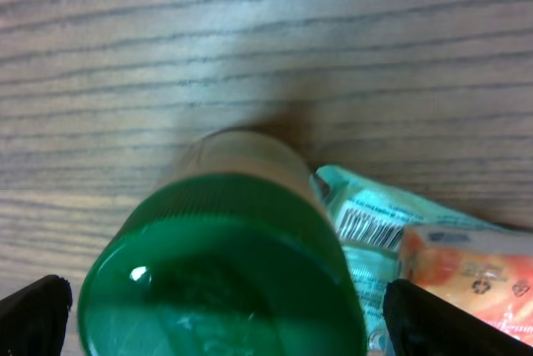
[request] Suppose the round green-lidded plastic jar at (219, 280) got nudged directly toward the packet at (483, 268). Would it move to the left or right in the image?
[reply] Right
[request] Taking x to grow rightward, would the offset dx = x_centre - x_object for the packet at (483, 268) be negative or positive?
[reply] Negative
